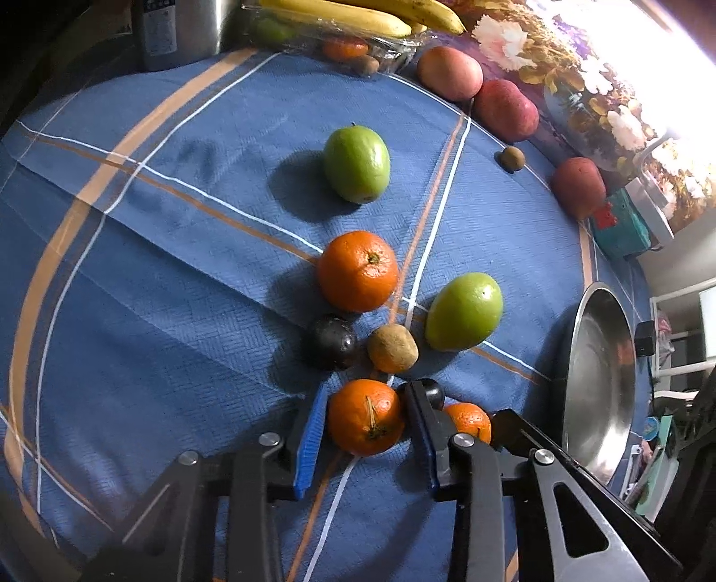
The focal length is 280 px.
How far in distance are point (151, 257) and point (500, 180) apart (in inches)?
10.93

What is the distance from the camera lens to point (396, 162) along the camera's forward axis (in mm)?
174

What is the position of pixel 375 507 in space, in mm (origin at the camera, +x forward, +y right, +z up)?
(128, 7, -109)

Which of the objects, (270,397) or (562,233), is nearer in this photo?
(270,397)

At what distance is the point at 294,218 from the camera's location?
0.14 meters

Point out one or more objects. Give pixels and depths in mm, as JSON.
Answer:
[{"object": "small orange", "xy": [366, 416], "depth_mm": 108}, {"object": "kiwi", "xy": [393, 349], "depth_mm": 128}]

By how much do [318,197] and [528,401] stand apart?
0.673 ft

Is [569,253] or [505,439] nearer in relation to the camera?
[505,439]

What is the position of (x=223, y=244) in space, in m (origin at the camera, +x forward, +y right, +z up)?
(0.128, -0.073, 0.037)

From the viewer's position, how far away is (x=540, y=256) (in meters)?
0.21

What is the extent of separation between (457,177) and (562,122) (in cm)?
23.6

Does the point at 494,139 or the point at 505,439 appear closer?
the point at 505,439

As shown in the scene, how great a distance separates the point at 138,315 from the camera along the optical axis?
106mm

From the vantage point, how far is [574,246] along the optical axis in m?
0.24

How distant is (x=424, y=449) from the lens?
8.1cm

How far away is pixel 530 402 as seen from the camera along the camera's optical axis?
0.18 m

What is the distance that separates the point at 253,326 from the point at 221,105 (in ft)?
0.56

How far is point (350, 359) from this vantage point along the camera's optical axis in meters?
0.12
